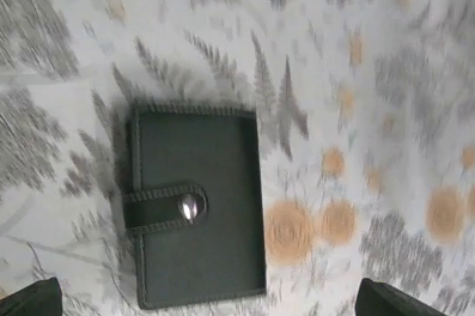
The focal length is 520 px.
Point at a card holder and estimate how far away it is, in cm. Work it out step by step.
Pixel: (193, 199)
Opposite edges: (186, 106), (198, 302)
Apparent span = √((198 − 186)² + (302 − 106)²) = 196 px
Physical span ≈ 10.1 cm
Depth = focal length × physical span ÷ apparent span = 520 × 10.1 ÷ 196 = 26.8 cm
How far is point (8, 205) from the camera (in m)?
0.241
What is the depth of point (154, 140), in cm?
25.6
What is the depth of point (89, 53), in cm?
25.6
